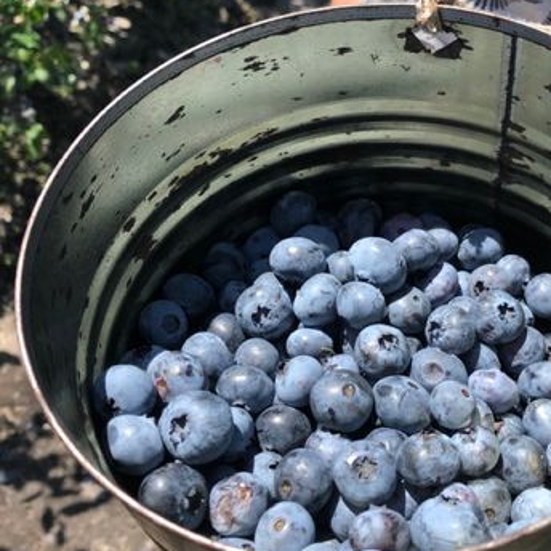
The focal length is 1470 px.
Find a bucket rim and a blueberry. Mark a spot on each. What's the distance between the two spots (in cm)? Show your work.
Bucket rim: at (404, 18), depth ≈ 35.8 cm
Blueberry: at (447, 526), depth ≈ 33.4 cm
Gap in the image plane ≈ 12.0 cm
Depth gap = 35.8 - 33.4 = 2.4 cm
Total distance = √(gap in the image plane² + depth gap²) = √(12.0² + 2.4²) = 12.2 cm
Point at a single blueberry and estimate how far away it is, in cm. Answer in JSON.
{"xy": [197, 426], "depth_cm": 35.4}
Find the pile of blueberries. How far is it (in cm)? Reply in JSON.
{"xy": [362, 388], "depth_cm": 37.1}
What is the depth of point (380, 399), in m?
0.374
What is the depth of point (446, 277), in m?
0.402
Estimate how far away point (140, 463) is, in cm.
35.9
